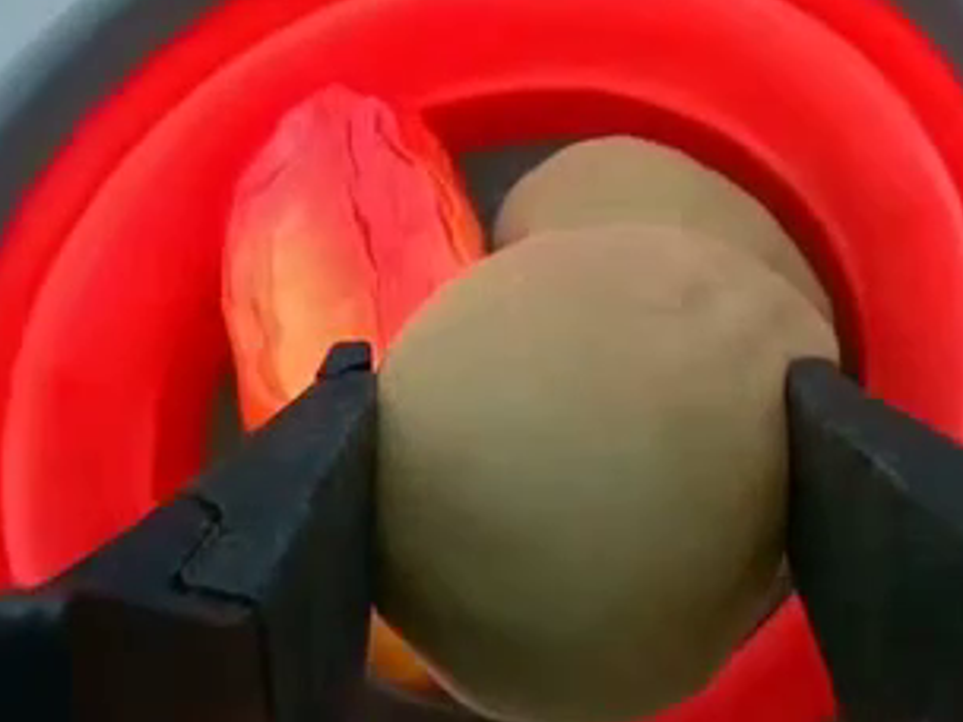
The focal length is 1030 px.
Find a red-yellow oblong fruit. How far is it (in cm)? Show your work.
Pixel: (346, 235)
Endpoints: (232, 337), (432, 137)
Apparent span = √((432 − 232)² + (337 − 137)²) = 283 px
True span ≈ 5.4 cm
Distance = focal length × true span ÷ apparent span = 1030 × 5.4 ÷ 283 = 19.7 cm
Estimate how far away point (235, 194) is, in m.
0.210
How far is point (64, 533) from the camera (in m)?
0.180
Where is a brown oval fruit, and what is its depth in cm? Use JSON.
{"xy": [581, 444], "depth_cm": 9.2}
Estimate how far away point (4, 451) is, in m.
0.183
